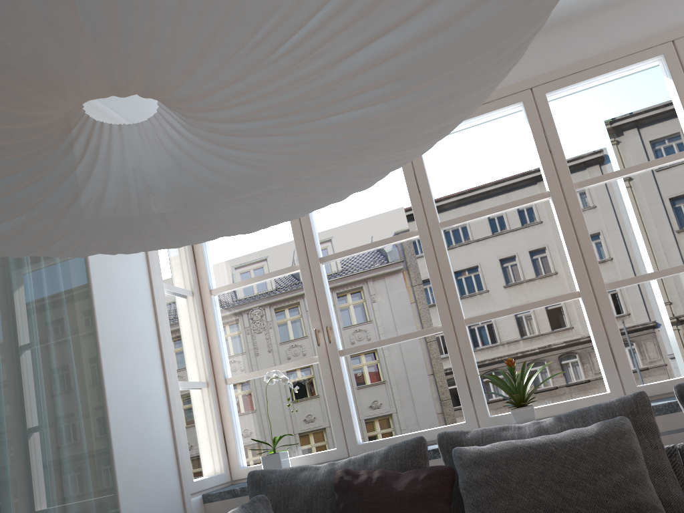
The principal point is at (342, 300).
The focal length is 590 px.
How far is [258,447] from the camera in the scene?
6291 cm

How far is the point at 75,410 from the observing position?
2269 mm

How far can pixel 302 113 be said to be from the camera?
2.85 ft

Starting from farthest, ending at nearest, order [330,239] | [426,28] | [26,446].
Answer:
1. [330,239]
2. [26,446]
3. [426,28]

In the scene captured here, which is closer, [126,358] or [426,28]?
[426,28]

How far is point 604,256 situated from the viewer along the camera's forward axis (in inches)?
2057

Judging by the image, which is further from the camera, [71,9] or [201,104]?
[201,104]

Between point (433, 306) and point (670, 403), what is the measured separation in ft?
190

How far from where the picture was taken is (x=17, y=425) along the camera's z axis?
2.00m

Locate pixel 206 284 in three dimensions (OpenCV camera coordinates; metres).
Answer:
(-0.79, -0.09, 3.46)

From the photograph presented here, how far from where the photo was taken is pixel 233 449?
10.7 feet

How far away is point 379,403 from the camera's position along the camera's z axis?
197ft

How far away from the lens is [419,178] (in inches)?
125

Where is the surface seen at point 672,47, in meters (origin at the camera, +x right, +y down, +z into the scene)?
(1.63, -1.25, 2.91)

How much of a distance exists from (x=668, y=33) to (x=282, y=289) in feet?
203

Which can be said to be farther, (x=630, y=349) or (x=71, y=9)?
(x=630, y=349)

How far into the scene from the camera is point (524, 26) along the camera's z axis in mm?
899

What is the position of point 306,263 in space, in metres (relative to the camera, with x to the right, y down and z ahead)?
(-0.20, -0.21, 3.30)

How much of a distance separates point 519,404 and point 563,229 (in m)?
0.91

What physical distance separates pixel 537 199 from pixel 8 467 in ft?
8.44

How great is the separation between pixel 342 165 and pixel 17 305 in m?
1.60

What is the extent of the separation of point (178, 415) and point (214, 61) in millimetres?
2446

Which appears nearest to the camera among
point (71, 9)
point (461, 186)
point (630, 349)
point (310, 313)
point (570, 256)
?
point (71, 9)
